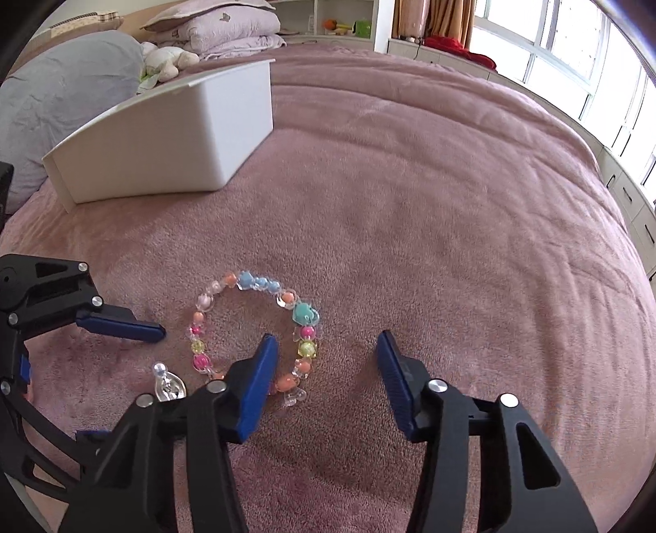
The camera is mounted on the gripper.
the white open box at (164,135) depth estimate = 146 millimetres
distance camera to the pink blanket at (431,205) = 189 millimetres
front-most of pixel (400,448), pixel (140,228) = Pixel (400,448)
